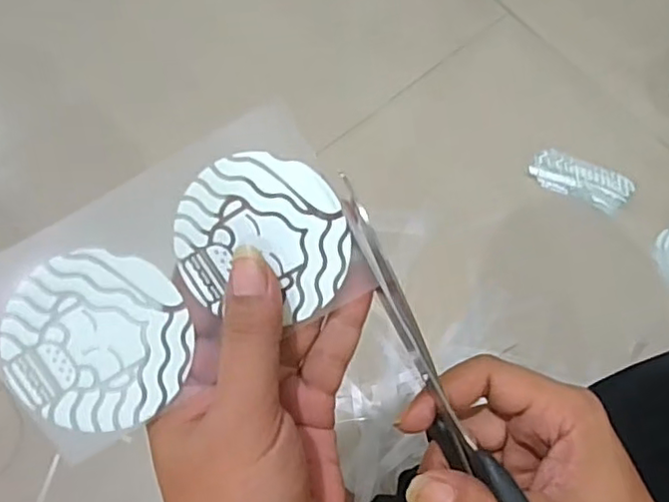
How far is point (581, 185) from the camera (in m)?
0.697
